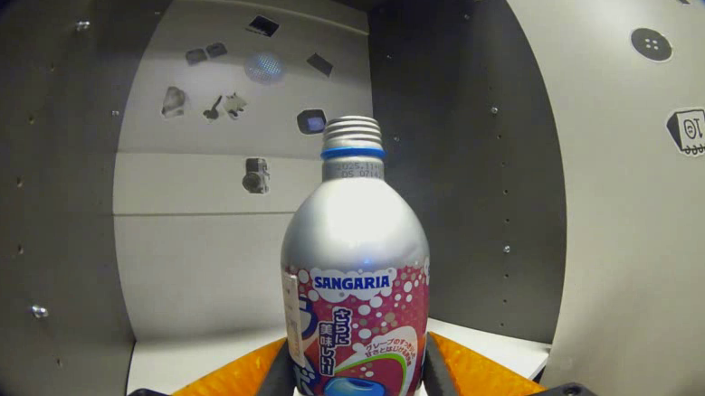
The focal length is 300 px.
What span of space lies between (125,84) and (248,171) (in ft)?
0.660

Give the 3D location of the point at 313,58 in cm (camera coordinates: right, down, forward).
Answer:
(-6.0, -24.4, 39.5)

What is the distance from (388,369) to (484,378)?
3.8 cm

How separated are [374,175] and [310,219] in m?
0.031

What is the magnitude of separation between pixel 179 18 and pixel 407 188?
0.440 metres

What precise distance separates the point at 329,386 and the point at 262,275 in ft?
0.813

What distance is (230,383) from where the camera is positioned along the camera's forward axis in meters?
0.083

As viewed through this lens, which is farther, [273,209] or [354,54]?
[354,54]

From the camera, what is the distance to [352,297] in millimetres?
91

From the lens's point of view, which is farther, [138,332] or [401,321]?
[138,332]

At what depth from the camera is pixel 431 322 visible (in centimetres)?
32.1

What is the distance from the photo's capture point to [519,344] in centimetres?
22.0

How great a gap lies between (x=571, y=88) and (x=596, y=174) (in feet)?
0.290

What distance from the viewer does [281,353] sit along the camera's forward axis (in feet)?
0.372

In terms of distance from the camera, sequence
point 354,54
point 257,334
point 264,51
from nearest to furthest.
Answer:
point 257,334
point 264,51
point 354,54

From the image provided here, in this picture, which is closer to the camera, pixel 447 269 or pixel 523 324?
pixel 523 324

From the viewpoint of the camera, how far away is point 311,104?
0.384m

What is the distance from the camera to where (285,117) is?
36.0cm

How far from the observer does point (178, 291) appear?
10.39 inches

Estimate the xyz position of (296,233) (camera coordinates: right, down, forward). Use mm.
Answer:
(-20, 15, 103)

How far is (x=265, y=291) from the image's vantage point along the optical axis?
1.046ft

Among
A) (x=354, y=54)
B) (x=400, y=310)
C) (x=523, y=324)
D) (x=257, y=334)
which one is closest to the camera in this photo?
(x=400, y=310)

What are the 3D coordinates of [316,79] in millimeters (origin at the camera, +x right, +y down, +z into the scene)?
(-54, -200, 393)
